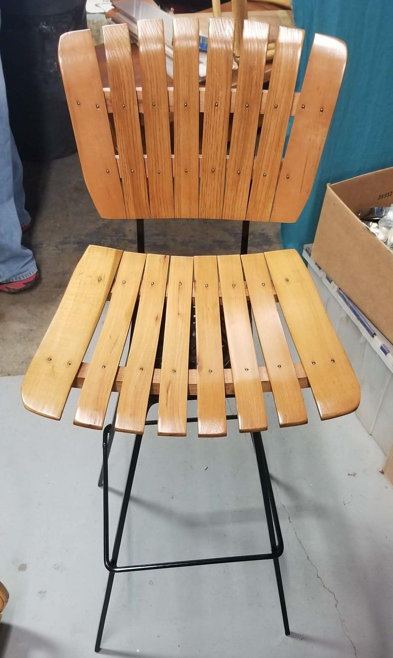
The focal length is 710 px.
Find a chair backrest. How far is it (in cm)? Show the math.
Pixel: (226, 146)
Edges: (72, 120), (329, 122)
Size in the image = √((329 - 72)² + (122 - 120)²) = 257 px
True size ≈ 38.5 cm
Distance = focal length × true size / size in the image = 710 × 38.5 / 257 = 106.4 cm
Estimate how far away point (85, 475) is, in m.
1.314
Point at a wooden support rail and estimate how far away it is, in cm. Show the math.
Pixel: (191, 379)
Edges: (74, 379), (307, 379)
Size in the image = 307 - 74 = 233 px
True size ≈ 30.8 cm
Distance = focal length × true size / size in the image = 710 × 30.8 / 233 = 93.9 cm
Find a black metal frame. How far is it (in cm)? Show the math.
Pixel: (128, 493)
Edges: (98, 651), (141, 219)
Size in the image = √((141 - 98)² + (651 - 219)²) = 434 px
True size ≈ 64.1 cm
Distance = focal length × true size / size in the image = 710 × 64.1 / 434 = 104.9 cm
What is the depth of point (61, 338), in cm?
97.2
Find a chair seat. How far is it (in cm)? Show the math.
Pixel: (172, 333)
Edges: (43, 343), (340, 346)
Size in the image = √((340 - 43)² + (346 - 343)²) = 297 px
True size ≈ 41.0 cm
Distance = focal length × true size / size in the image = 710 × 41.0 / 297 = 98.0 cm
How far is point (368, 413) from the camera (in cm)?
137.7
